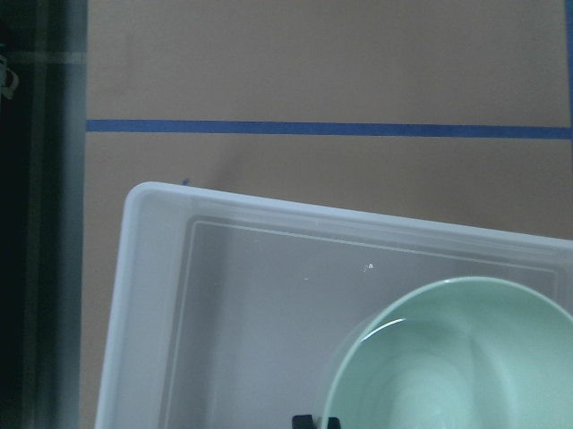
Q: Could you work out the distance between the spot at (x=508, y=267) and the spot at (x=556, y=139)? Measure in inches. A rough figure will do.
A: roughly 4 in
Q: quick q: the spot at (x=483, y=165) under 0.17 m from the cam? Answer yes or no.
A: no
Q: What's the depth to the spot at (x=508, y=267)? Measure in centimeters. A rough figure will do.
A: roughly 33 cm
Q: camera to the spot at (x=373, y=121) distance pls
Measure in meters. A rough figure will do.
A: roughly 0.33 m
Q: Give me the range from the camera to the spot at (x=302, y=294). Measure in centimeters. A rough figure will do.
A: roughly 33 cm
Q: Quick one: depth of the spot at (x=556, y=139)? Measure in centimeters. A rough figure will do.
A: roughly 33 cm
